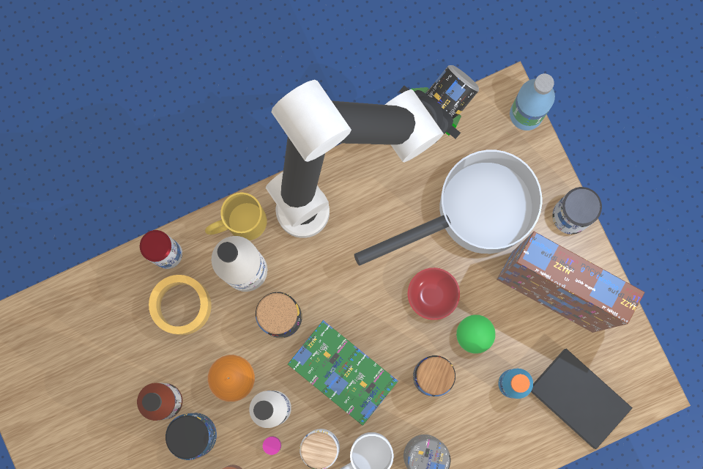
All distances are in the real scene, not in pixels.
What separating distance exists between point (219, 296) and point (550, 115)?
40.93 inches

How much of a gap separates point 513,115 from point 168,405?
2.531 ft

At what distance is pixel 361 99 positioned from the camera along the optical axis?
291.2cm

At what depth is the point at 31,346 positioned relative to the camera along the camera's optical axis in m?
2.214

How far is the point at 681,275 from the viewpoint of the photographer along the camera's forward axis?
112.39 inches

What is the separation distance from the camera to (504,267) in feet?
7.155

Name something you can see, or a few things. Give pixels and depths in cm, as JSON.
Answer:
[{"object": "pot", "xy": [478, 207], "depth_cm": 222.9}, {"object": "can", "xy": [577, 210], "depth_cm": 210.8}]

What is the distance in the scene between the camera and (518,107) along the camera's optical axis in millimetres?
2142

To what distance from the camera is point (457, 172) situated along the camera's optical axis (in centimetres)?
223.1

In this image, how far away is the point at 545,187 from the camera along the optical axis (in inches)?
88.04

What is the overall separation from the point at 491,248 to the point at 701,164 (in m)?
0.959

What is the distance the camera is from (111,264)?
2229mm

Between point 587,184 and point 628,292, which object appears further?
point 587,184

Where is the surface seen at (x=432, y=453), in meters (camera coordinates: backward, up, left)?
(-2.034, -0.352, -0.130)

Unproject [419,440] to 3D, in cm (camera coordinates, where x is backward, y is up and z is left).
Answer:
(-205.5, -33.3, -11.1)

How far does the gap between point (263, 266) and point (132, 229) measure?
2.720 ft

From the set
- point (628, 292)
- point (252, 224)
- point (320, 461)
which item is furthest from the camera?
point (252, 224)

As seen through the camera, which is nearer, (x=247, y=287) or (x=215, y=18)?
(x=247, y=287)
